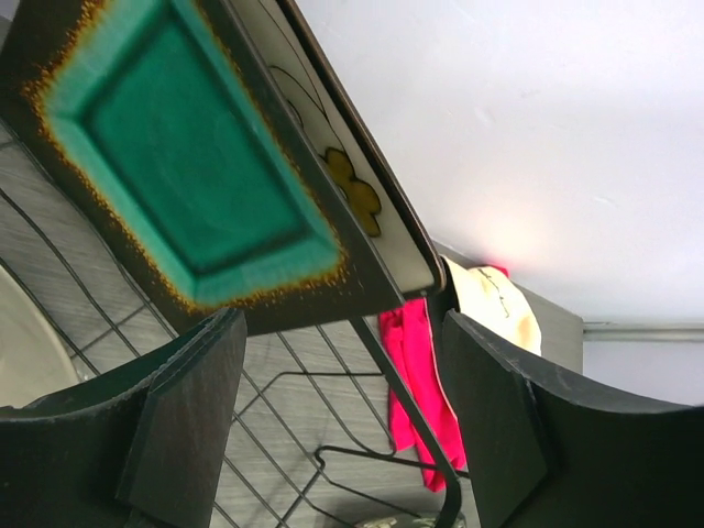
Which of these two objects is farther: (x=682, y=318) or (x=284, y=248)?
(x=682, y=318)

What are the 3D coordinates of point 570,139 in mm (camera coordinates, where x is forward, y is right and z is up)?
(331, 168, 98)

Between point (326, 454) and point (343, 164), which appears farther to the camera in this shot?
point (326, 454)

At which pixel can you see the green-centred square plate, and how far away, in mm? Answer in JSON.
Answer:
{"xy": [187, 165], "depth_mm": 232}

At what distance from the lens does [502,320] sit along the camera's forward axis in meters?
0.57

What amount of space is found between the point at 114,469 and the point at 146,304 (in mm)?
287

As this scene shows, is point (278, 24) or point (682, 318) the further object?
point (682, 318)

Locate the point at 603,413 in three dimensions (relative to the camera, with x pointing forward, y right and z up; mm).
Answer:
(57, 33, -20)

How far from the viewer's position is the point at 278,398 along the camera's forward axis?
393 mm

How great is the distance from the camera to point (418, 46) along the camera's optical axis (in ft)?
0.88

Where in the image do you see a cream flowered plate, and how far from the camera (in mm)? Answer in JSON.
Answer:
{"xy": [369, 204], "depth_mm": 196}

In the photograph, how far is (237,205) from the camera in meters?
0.23

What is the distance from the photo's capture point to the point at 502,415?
92 millimetres

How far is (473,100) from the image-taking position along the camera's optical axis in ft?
1.01

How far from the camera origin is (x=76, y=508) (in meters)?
0.06

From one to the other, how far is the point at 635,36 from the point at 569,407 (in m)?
0.26

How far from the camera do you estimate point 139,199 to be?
27.1cm

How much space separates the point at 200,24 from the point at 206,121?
0.04 metres

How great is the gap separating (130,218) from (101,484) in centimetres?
25.5
